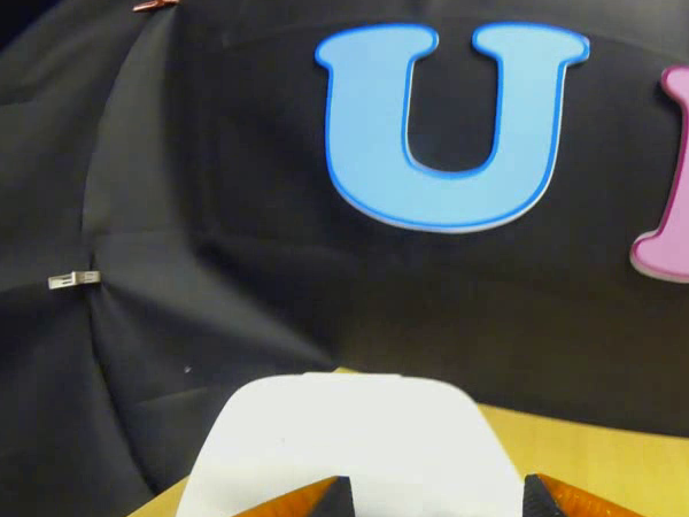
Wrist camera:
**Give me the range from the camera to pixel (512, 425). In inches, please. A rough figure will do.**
19 inches

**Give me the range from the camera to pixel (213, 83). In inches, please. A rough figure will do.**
22 inches

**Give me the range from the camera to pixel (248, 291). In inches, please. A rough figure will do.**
26 inches

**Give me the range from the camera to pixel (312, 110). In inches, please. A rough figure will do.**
19 inches

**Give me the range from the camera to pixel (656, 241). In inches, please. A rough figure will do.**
12 inches

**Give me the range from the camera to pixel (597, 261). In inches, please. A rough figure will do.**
14 inches

